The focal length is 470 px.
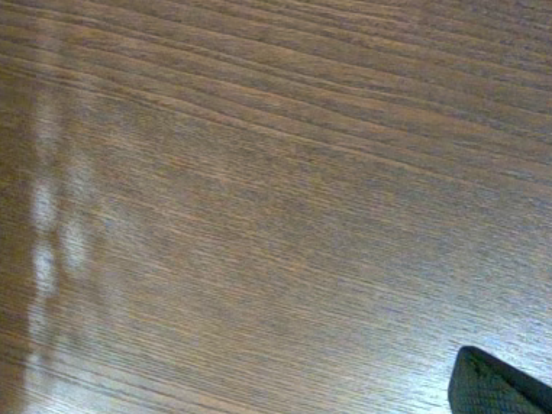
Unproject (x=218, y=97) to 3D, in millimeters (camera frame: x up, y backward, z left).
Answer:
(45, -193, 24)

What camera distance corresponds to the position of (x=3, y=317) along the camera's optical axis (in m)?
0.244

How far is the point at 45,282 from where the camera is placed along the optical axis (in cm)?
23.3

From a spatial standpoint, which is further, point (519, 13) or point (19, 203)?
point (19, 203)

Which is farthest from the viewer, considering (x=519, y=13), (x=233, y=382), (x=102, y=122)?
(x=233, y=382)

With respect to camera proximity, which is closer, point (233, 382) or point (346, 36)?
point (346, 36)

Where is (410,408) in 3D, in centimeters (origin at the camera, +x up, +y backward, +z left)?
(-9.4, -22.5, -6.2)

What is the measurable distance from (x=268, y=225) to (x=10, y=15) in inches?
5.75

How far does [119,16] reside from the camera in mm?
189

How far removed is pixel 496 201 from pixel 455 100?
0.141 feet

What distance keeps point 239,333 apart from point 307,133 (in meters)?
0.101

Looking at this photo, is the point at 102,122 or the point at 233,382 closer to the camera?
the point at 102,122

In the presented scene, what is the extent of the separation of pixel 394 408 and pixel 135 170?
0.537 ft

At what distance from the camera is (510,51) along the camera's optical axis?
0.176 meters

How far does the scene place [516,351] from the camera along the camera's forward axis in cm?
20.9

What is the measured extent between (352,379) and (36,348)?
170mm

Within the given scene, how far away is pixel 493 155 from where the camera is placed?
18.7 cm

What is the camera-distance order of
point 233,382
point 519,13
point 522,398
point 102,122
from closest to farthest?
point 522,398, point 519,13, point 102,122, point 233,382

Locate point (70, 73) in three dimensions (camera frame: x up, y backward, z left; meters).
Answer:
(0.059, -0.198, 0.090)

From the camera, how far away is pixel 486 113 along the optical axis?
0.600 ft

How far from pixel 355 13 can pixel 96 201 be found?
0.139 metres

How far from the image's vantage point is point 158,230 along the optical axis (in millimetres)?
215

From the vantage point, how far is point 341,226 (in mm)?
203
